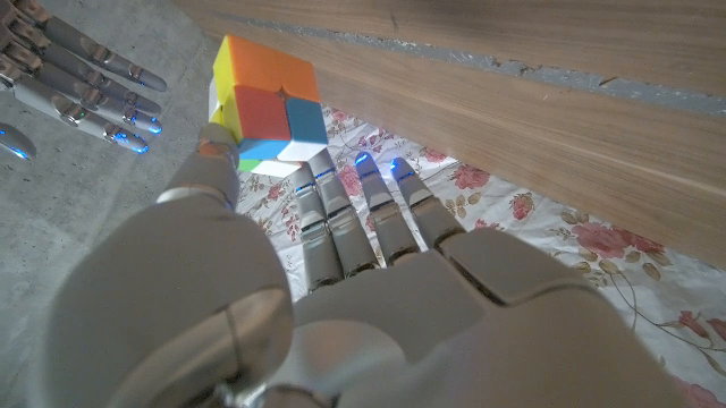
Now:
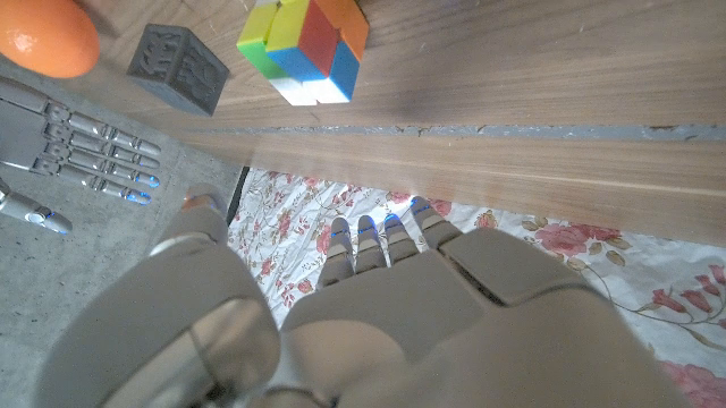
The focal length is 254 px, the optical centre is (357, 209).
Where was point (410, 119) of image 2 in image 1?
[518, 50]
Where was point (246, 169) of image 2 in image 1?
hidden
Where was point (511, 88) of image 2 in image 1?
[704, 23]
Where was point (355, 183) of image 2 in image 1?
[389, 128]
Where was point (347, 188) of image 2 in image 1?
[378, 132]
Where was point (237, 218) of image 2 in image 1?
hidden
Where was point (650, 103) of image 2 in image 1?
out of view
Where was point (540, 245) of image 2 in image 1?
[573, 240]
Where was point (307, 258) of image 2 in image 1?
hidden
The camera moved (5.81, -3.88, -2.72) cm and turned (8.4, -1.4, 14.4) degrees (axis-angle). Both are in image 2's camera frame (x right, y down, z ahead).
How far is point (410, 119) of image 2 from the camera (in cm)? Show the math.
Same point in image 1: (518, 50)
Lens distortion: small, but non-square pixels can throw off triangulation
Depth ~ 25.8 cm
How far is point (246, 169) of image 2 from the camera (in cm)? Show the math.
Same point in image 1: hidden, so can't triangulate
Depth ~ 97.2 cm
